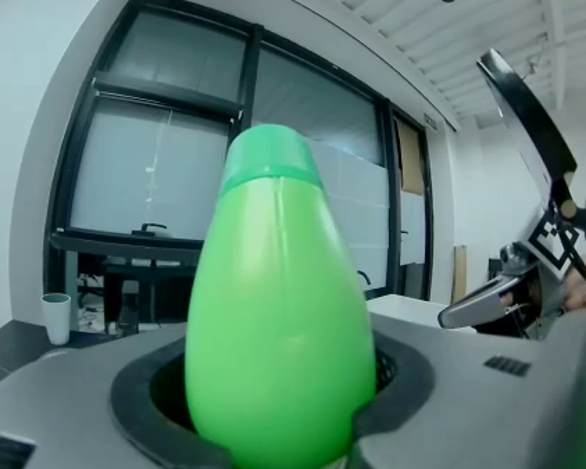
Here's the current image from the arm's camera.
How far is the spot at pixel (433, 231) from me, looking through this camera?

Estimated at 2.50 meters.

Which one is less deep in the scene, the spot at pixel (163, 150) or the spot at pixel (272, 25)?

The spot at pixel (163, 150) is nearer.

Please determine how far apart the spot at pixel (163, 150) and the spot at pixel (311, 74) are.

I'd say 1.43 meters.

Which of the spot at pixel (413, 247) and the spot at pixel (311, 74) is the camera farther from?

I think the spot at pixel (413, 247).

Find the distance between the spot at pixel (433, 231) and the spot at pixel (129, 142).

Approximately 3.19 meters.

How far are the spot at pixel (272, 25) and the spot at pixel (411, 310) from each other?

~2.52 meters

Can you tell if the spot at pixel (411, 310) is more than 0.8 meters away from the camera? (yes/no)

Yes

